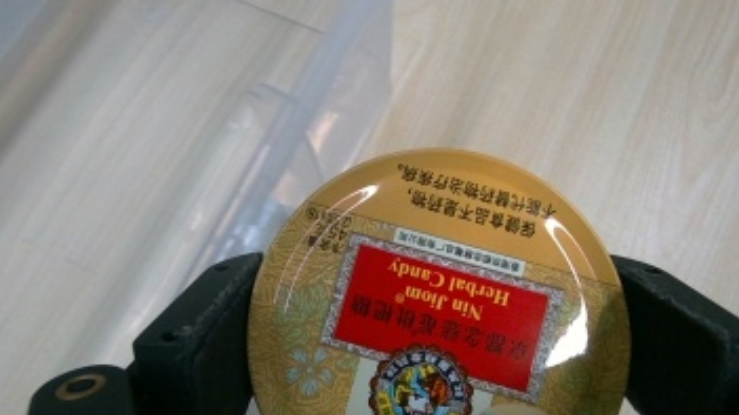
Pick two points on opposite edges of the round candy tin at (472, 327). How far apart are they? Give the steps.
Real span ≈ 6.5 cm
Endpoints: (251, 327), (626, 327)
Apparent span = 626 − 251 = 375 px
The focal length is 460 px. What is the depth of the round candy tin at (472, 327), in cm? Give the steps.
Distance = focal length × real span ÷ apparent span = 460 × 6.5 ÷ 375 = 8.0 cm
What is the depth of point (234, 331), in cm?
7.8
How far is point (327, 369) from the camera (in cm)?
7.7
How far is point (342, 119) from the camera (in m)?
0.243
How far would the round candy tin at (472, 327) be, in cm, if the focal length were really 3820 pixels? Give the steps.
Distance = focal length × real span ÷ apparent span = 3820 × 6.5 ÷ 375 = 66.2 cm
